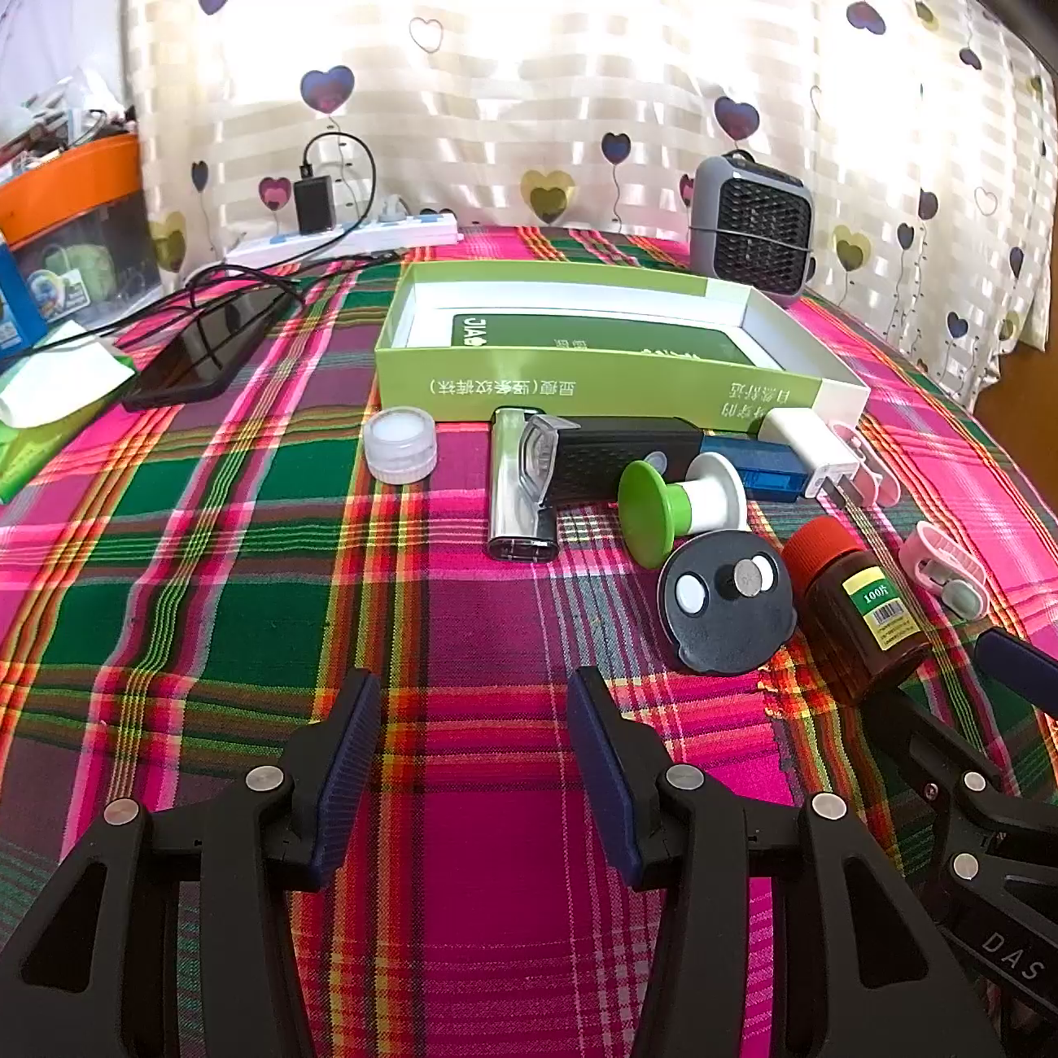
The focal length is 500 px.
**Compared with panning left, does panning the camera right carry more or less chance of the green box at (696, 380) blocking the middle of the view?**
more

**If you cut the picture in two and binned the half with the part of the green box at (696, 380), which half, left or right, did you bin?**
right

